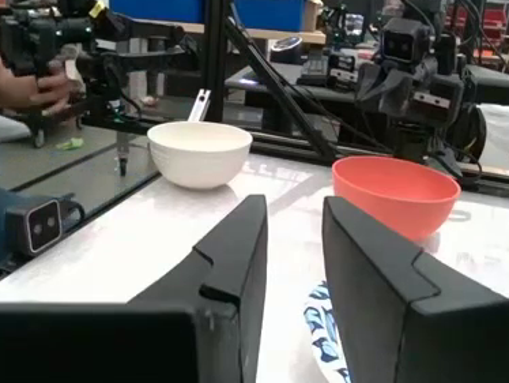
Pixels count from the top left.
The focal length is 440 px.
Prompt: Does the red bowl near [406, 211] appear on the right-hand side relative to the gripper?
Response: Yes

